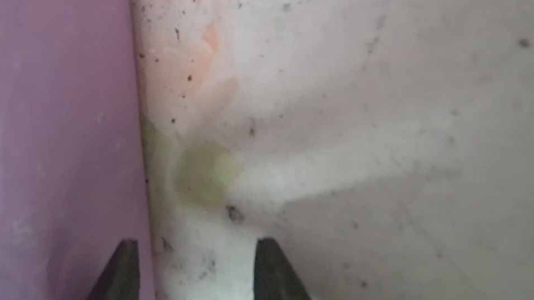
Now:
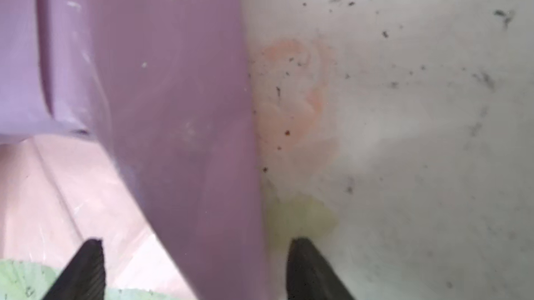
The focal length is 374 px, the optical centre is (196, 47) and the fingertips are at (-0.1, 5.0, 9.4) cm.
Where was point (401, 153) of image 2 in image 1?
[299, 83]
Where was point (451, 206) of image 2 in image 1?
[353, 138]
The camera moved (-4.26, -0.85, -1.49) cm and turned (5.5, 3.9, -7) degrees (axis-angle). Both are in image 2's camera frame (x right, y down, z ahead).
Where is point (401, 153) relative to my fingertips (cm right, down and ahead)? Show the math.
In image 1: (299, 83)
Lens distortion: small
With the camera's turn undone = (299, 83) rotated by (-5.5, -3.9, 7) degrees = (266, 130)
Parallax in x = 266 − 401 = -135 px
Pixels from centre = 266 − 196 = 70 px
Depth = (focal length × move right − pixels from centre × move ahead) ÷ parallax = (374 × (-4.26) − 70 × (-1.49)) ÷ (-135) = (-1593.24 − (-104.3)) ÷ (-135) = -1488.94 ÷ (-135) = 11.0 cm
Right of the camera ≈ 6.1 cm
Down from the camera ≈ 2.9 cm
Offset = (right, down, depth) − fingertips = (6.1, 2.9, 11.0) − (-0.1, 5.0, 9.4) = (6.2, -2.1, 1.6) cm
Between the fingers? no
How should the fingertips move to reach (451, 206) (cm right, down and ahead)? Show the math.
In image 1: (353, 138)
Lens distortion: small
With the camera's turn undone = (353, 138) rotated by (-5.5, -3.9, 7) degrees = (314, 191)
Parallax in x = 314 − 451 = -137 px
Pixels from centre = 314 − 196 = 118 px
Depth = (focal length × move right − pixels from centre × move ahead) ÷ parallax = (374 × (-4.26) − 118 × (-1.49)) ÷ (-137) = (-1593.24 − (-175.82)) ÷ (-137) = -1417.42 ÷ (-137) = 10.3 cm
Right of the camera ≈ 7.1 cm
Down from the camera ≈ 4.1 cm
Offset = (right, down, depth) − fingertips = (7.1, 4.1, 10.3) − (-0.1, 5.0, 9.4) = (7.2, -0.9, 0.9) cm
Between the fingers? no
